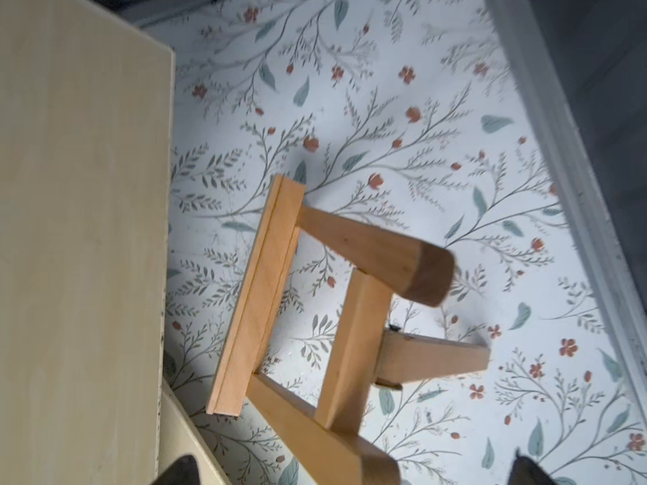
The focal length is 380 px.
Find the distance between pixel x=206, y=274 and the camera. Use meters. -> 0.388 meters
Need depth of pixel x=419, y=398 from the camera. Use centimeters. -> 34.4 centimeters
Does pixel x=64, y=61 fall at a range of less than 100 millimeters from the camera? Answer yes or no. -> No
